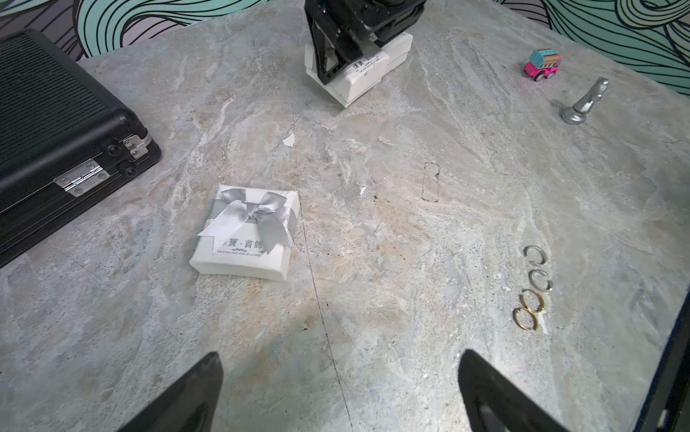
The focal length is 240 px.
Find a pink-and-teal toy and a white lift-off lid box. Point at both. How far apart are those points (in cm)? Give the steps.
Pink-and-teal toy: pixel (544, 59), depth ≈ 36.4 cm
White lift-off lid box: pixel (365, 72), depth ≈ 29.1 cm
Difference in the image plane ≈ 28.6 cm
Depth difference = 36.4 − 29.1 = 7.3 cm
Total distance = √(difference in the image plane² + depth difference²) = √(28.6² + 7.3²) = 29.5 cm
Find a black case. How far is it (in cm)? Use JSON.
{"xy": [77, 144], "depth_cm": 21.3}
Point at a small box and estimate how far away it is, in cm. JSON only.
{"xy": [240, 258], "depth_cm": 19.4}
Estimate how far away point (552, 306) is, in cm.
22.6
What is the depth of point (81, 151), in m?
0.216
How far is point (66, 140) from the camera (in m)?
0.211
